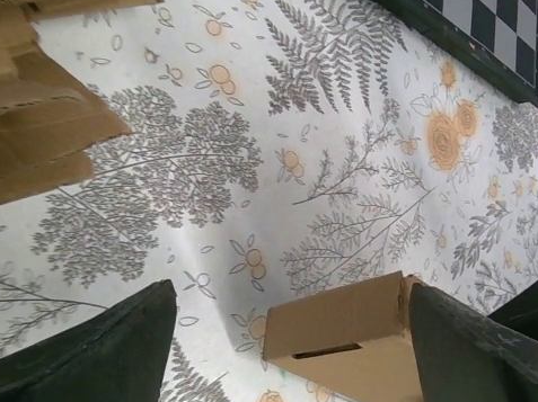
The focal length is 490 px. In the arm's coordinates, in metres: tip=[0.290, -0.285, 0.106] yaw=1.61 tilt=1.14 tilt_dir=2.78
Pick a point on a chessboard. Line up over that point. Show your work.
Chessboard: at (472, 2)
Spot straight below the gripper: (162, 295)
Gap right in the image ≈ 0.229 m
Gap up in the image ≈ 0.222 m
Image right, in the arm's axes = (cos(yaw), sin(yaw)) = (cos(1.61), sin(1.61)) = (-0.039, 0.999)
Image up, in the arm's axes = (-sin(yaw), cos(yaw)) = (-0.999, -0.039)
Move = gap right × image right + gap up × image up = 0.229 × (-0.039, 0.999) + 0.222 × (-0.999, -0.039) = (-0.231, 0.220) m
Target = tip + move = (0.290, -0.285) + (-0.231, 0.220) = (0.059, -0.065) m
Length of the move = √((-0.231)² + 0.220²) = 0.319 m
Lined up before moving (within 0.02 m)? 0.319 ≥ 0.02, so no
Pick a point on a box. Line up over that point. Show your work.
Box: at (338, 331)
Spot straight below the gripper: (162, 295)
Gap right in the image ≈ 0.040 m
Gap up in the image ≈ -0.014 m
Image right, in the arm's axes = (cos(yaw), sin(yaw)) = (cos(1.61), sin(1.61)) = (-0.039, 0.999)
Image up, in the arm's axes = (-sin(yaw), cos(yaw)) = (-0.999, -0.039)
Move = gap right × image right + gap up × image up = 0.040 × (-0.039, 0.999) + (-0.014) × (-0.999, -0.039) = (0.012, 0.041) m
Target = tip + move = (0.290, -0.285) + (0.012, 0.041) = (0.302, -0.244) m
Length of the move = √(0.012² + 0.041²) = 0.043 m
Lined up before moving (within 0.02 m)? 0.043 ≥ 0.02, so no
